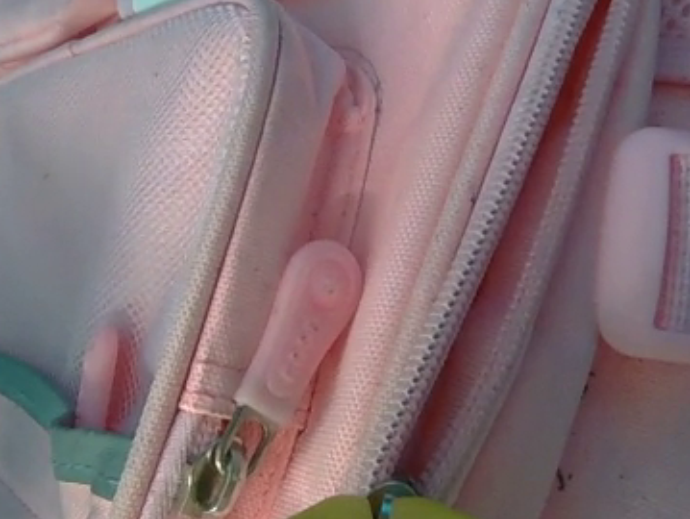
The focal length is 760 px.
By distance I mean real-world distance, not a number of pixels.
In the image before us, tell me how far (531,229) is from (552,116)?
18 millimetres

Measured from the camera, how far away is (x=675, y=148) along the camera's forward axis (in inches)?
4.30

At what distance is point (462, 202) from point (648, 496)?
6.2 centimetres

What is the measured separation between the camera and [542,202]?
0.116 metres

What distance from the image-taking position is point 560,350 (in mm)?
120

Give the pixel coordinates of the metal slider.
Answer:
(387, 496)

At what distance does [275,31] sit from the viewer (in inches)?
5.33

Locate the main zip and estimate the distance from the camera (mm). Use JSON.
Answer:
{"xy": [506, 231], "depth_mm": 116}

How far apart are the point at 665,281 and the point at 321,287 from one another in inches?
2.17

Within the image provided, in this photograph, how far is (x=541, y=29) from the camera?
11.6 cm

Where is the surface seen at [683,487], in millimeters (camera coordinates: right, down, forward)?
(59, 40, 128)

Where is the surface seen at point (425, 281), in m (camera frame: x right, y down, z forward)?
(0.013, 0.003, 0.117)

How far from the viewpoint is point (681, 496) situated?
0.128 meters

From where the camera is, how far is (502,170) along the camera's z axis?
4.47 inches

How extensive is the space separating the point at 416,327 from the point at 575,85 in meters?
0.045

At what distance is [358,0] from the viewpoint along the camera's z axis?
6.08 inches
